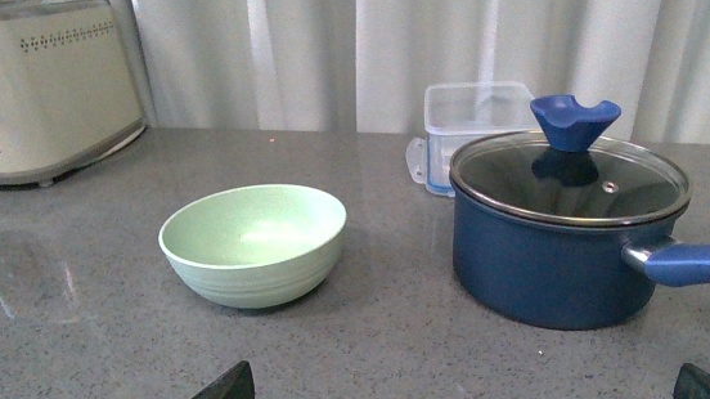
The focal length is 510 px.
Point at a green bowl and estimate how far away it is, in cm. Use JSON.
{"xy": [254, 246], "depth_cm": 43.5}
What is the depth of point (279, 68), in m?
0.715
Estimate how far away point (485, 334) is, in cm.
35.8
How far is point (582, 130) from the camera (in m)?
0.342
